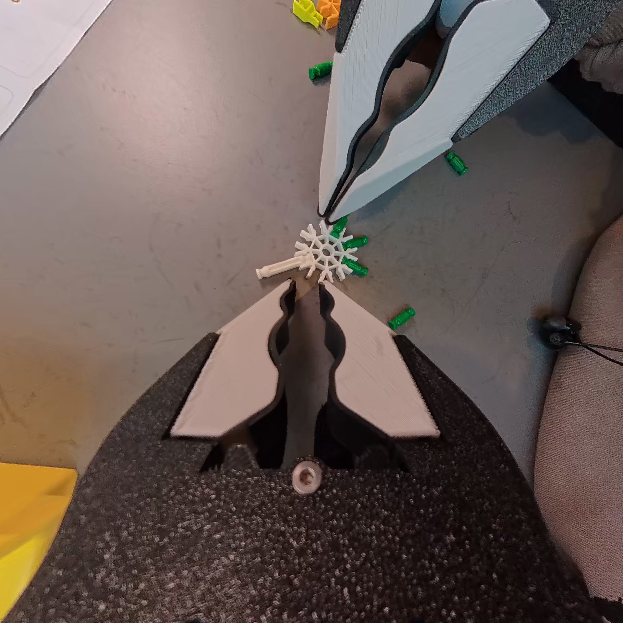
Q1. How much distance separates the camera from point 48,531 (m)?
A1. 0.082m

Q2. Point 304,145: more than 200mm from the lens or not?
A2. No

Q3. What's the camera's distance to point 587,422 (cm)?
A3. 15.8cm

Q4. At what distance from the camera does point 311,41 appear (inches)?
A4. 6.8in

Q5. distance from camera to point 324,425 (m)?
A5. 0.151m

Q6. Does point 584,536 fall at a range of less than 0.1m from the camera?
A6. No

